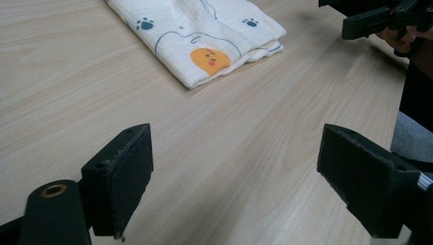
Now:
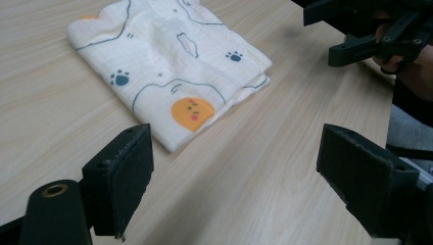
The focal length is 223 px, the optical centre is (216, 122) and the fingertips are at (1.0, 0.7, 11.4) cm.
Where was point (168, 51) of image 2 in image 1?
[189, 9]
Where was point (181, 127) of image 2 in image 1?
[199, 68]
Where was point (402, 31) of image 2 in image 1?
[416, 2]
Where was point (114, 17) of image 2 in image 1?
out of view
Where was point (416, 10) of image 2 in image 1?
out of view
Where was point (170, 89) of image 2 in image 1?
[190, 40]
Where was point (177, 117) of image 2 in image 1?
[195, 61]
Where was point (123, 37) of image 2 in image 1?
out of view
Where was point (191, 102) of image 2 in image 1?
[209, 51]
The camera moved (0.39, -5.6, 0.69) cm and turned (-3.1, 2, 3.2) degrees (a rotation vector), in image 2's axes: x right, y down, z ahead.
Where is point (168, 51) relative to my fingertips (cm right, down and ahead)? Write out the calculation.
In image 1: (189, 9)
Lens distortion: small
With the camera's turn undone = (189, 9) rotated by (3.1, -2, -3.2) degrees = (173, -5)
Parallax in y = -5 - 51 = -56 px
Pixels from centre = -5 - 122 = -127 px
Depth = (focal length · move down - pixels from centre · move ahead) / parallax = (223 · (-5.6) - (-127) · 0.69) / (-56) = (-1248.8 - (-87.63)) / (-56) = -1161.17 / (-56) = 20.7 cm
Right of the camera = (x - centre x) · depth / focal length = (168 - 216) · 20.7 / 223 = -4.5 cm
Down from the camera = (y - centre y) · depth / focal length = (51 - 122) · 20.7 / 223 = -6.6 cm
From the fingertips = (right, down, depth) - fingertips = (-4.5, -6.6, 20.7) - (1.0, 0.7, 11.4) = (-5.5, -7.3, 9.3) cm
Between the fingers? no
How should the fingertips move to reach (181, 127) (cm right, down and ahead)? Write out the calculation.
In image 1: (199, 68)
Lens distortion: small
With the camera's turn undone = (199, 68) rotated by (3.1, -2, -3.2) degrees = (187, 56)
Parallax in y = 56 - 127 = -71 px
Pixels from centre = 56 - 122 = -66 px
Depth = (focal length · move down - pixels from centre · move ahead) / parallax = (223 · (-5.6) - (-66) · 0.69) / (-71) = (-1248.8 - (-45.54)) / (-71) = -1203.26 / (-71) = 16.9 cm
Right of the camera = (x - centre x) · depth / focal length = (181 - 216) · 16.9 / 223 = -2.7 cm
Down from the camera = (y - centre y) · depth / focal length = (127 - 122) · 16.9 / 223 = 0.4 cm
From the fingertips = (right, down, depth) - fingertips = (-2.7, 0.4, 16.9) - (1.0, 0.7, 11.4) = (-3.7, -0.3, 5.5) cm
Between the fingers? no
